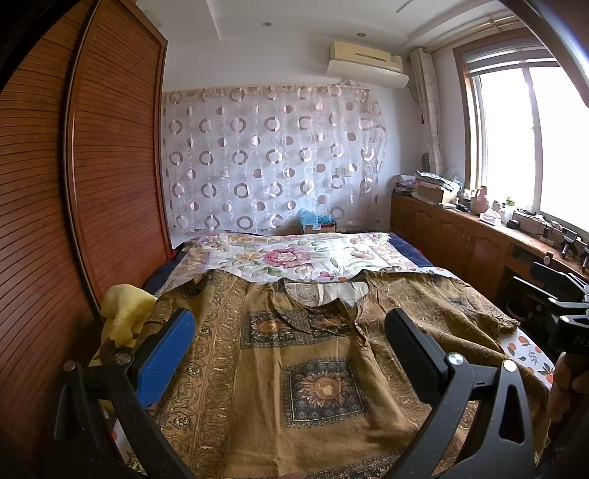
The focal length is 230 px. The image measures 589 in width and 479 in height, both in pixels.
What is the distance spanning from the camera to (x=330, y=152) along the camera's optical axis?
193.2 cm

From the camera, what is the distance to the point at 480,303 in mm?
341

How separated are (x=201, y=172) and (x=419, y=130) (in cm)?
224.7

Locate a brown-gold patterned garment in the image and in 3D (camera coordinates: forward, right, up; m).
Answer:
(317, 372), at (0.250, 0.035, -0.152)

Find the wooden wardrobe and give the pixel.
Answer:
[74,206]

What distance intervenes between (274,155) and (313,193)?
50.5 cm

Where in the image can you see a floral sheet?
(295, 258)

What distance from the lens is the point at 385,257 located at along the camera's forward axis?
1157 millimetres

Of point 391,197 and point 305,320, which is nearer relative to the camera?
point 305,320

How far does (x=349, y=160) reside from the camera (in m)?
1.962

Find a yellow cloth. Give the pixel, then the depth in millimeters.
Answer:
[125,310], 406 millimeters

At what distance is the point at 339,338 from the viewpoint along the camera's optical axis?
30.6 cm

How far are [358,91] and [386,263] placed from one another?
170.1 centimetres

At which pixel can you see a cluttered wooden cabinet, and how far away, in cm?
(479, 243), 109.9 cm

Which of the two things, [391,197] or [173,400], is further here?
[391,197]

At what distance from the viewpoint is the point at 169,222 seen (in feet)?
6.578

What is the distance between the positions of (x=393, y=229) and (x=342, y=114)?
1.245 meters

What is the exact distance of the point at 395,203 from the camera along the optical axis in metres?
2.095

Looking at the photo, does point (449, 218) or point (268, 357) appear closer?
point (268, 357)

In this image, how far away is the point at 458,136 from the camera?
142.6 cm

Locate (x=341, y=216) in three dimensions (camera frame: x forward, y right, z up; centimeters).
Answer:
(214.2, 50.7, 31.3)

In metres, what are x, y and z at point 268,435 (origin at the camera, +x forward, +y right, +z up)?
(0.166, -0.019, -0.181)
